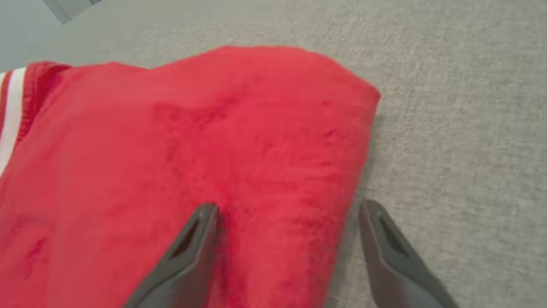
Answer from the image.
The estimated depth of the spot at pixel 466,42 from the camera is 14.7 centimeters.
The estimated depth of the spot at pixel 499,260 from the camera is 8.9 centimeters.
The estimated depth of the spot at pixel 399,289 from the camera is 7.5 centimeters.
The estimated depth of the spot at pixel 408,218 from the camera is 10.5 centimeters.
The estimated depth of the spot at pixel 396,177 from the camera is 11.6 centimeters.
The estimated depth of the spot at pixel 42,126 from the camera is 16.7 centimeters.
